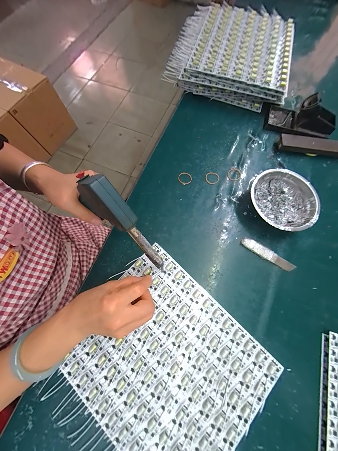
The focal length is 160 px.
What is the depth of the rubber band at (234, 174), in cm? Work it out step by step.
Edges: (226, 174), (241, 174)
True size ≈ 3.3 cm
Apparent size = 241 - 226 = 15 px
Depth = focal length × true size / apparent size = 160 × 3.3 / 15 = 35.2 cm
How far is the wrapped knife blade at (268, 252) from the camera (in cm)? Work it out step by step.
Edges: (242, 239), (293, 269)
True size ≈ 11.4 cm
Apparent size = √((293 - 242)² + (269 - 239)²) = 59 px
Depth = focal length × true size / apparent size = 160 × 11.4 / 59 = 30.9 cm
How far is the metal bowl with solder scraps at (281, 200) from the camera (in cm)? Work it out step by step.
Edges: (250, 199), (319, 199)
True size ≈ 13.8 cm
Apparent size = 319 - 250 = 69 px
Depth = focal length × true size / apparent size = 160 × 13.8 / 69 = 32.0 cm
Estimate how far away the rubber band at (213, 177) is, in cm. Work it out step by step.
Edges: (204, 178), (219, 178)
True size ≈ 3.3 cm
Apparent size = 219 - 204 = 15 px
Depth = focal length × true size / apparent size = 160 × 3.3 / 15 = 35.2 cm
